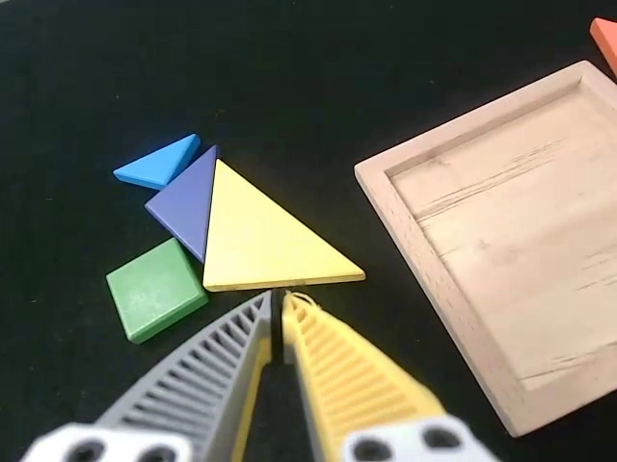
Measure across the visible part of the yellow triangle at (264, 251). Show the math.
True span ≈ 3.8 cm
Opposite edges: (235, 289), (292, 216)
Span in pixels = √((292 - 235)² + (289 - 216)²) = 93 px
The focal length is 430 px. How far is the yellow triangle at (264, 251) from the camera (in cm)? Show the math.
Depth = focal length × true span / span in pixels = 430 × 3.8 / 93 = 17.6 cm
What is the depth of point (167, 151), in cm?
21.6
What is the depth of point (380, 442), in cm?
7.4
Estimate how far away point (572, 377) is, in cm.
13.9
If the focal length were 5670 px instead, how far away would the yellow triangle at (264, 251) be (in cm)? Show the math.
Depth = focal length × true span / span in pixels = 5670 × 3.8 / 93 = 231.7 cm
